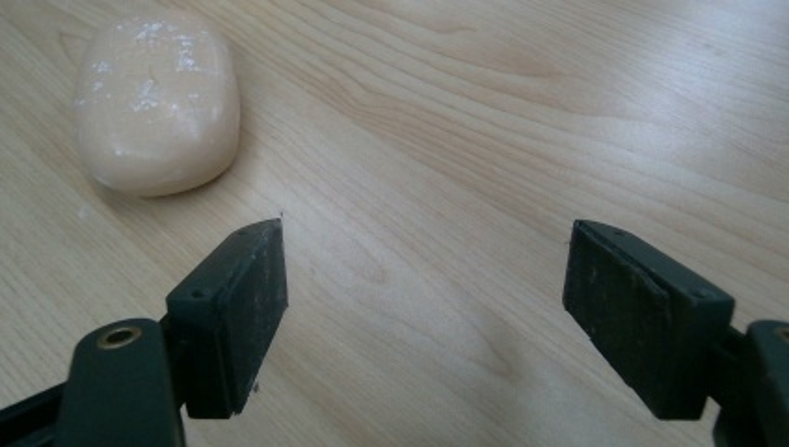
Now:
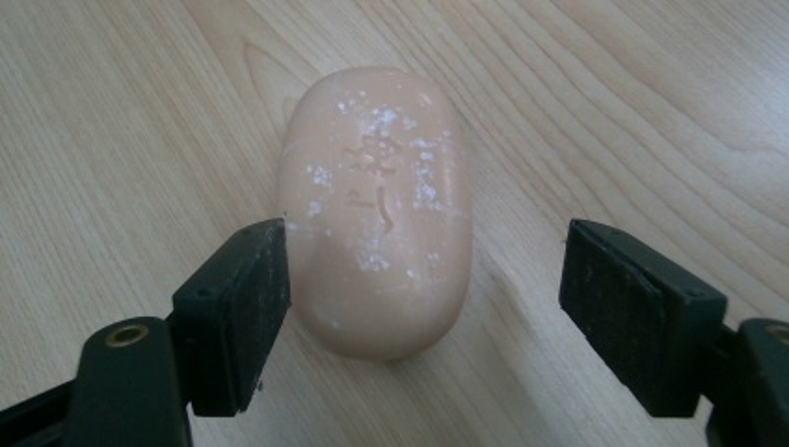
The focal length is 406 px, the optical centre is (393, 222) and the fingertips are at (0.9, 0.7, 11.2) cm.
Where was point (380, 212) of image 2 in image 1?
[149, 77]
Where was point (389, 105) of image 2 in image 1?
[157, 20]
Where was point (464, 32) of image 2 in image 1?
[239, 1]
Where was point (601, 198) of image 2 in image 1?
[352, 74]
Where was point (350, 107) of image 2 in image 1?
[126, 26]
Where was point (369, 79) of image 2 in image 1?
[143, 11]
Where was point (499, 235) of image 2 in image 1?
[274, 109]
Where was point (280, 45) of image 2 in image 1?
[90, 30]
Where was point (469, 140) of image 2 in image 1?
[248, 61]
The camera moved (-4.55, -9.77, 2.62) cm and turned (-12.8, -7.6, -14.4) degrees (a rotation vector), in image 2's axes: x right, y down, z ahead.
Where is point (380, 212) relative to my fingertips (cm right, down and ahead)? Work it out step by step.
Match in image 1: (149, 77)
Lens distortion: small
With the camera's turn undone = (149, 77) rotated by (12.8, 7.6, 14.4) degrees = (248, -77)
Disparity in y = -77 - 212 = -289 px
Pixels from centre = -77 - 222 = -299 px
Depth = (focal length * move down - pixels from centre * move ahead) / disparity = (406 * (-9.77) - (-299) * 2.62) / (-289) = (-3966.62 - (-783.38)) / (-289) = -3183.24 / (-289) = 11.0 cm
Right of the camera = (x - centre x) * depth / focal length = (380 - 393) * 11.0 / 406 = -0.4 cm
Down from the camera = (y - centre y) * depth / focal length = (212 - 222) * 11.0 / 406 = -0.3 cm
From the fingertips = (right, down, depth) - fingertips = (-0.4, -0.3, 11.0) - (0.9, 0.7, 11.2) = (-1.3, -1.0, -0.2) cm
Between the fingers? yes
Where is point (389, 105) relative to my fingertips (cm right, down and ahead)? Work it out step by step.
Match in image 1: (157, 20)
Lens distortion: small
With the camera's turn undone = (157, 20) rotated by (12.8, 7.6, 14.4) degrees = (265, -146)
Disparity in y = -146 - 105 = -251 px
Pixels from centre = -146 - 222 = -368 px
Depth = (focal length * move down - pixels from centre * move ahead) / disparity = (406 * (-9.77) - (-368) * 2.62) / (-251) = (-3966.62 - (-964.16)) / (-251) = -3002.46 / (-251) = 12.0 cm
Right of the camera = (x - centre x) * depth / focal length = (389 - 393) * 12.0 / 406 = -0.1 cm
Down from the camera = (y - centre y) * depth / focal length = (105 - 222) * 12.0 / 406 = -3.5 cm
From the fingertips = (right, down, depth) - fingertips = (-0.1, -3.5, 12.0) - (0.9, 0.7, 11.2) = (-1.0, -4.2, 0.8) cm
Between the fingers? no
